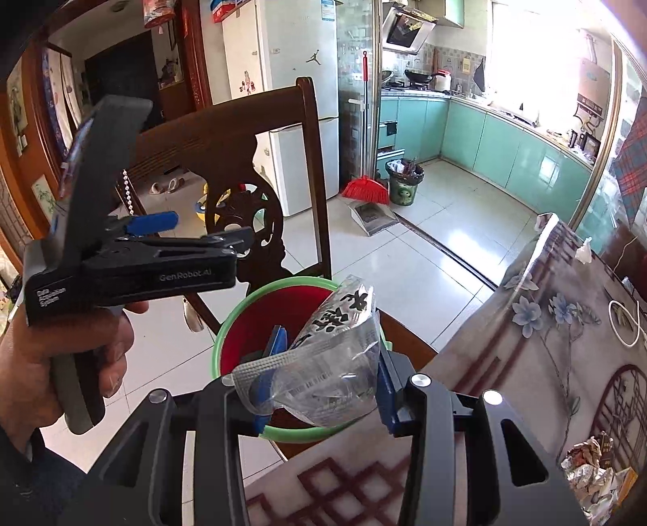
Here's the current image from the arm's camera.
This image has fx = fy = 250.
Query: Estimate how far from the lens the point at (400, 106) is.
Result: The depth of the point at (400, 106) is 1598 millimeters.
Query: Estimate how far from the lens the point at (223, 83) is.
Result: The depth of the point at (223, 83) is 1231 millimeters.
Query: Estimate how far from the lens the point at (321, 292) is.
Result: The depth of the point at (321, 292) is 395 millimeters.
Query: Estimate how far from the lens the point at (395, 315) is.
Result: The depth of the point at (395, 315) is 1123 millimeters.
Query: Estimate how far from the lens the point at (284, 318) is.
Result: The depth of the point at (284, 318) is 431 millimeters.
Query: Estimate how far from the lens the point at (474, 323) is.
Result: The depth of the point at (474, 323) is 264 millimeters.
